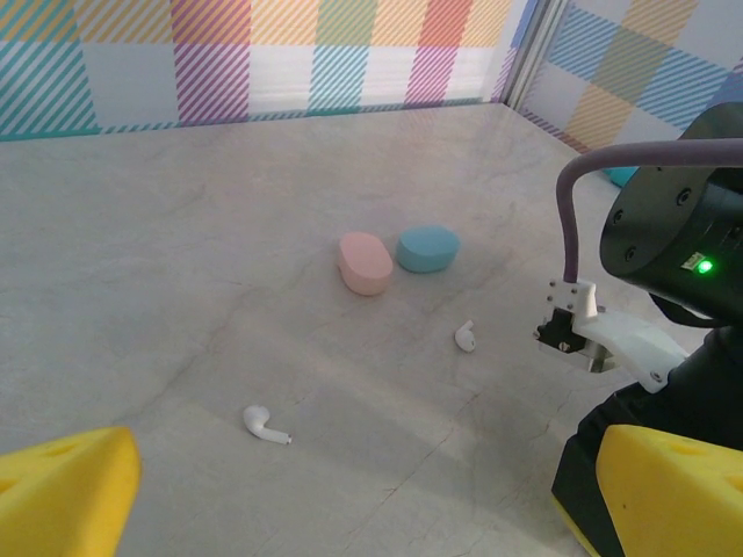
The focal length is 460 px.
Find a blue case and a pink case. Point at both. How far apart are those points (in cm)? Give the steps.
Blue case: pixel (426, 248), depth ≈ 40.4 cm
Pink case: pixel (365, 262), depth ≈ 37.3 cm
Difference across the image ≈ 5.6 cm
Depth difference = 40.4 - 37.3 = 3.1 cm
Distance = √(difference across the image² + depth difference²) = √(5.6² + 3.1²) = 6.4 cm
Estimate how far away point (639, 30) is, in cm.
67.4
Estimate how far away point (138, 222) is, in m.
0.39
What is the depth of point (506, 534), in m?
0.26
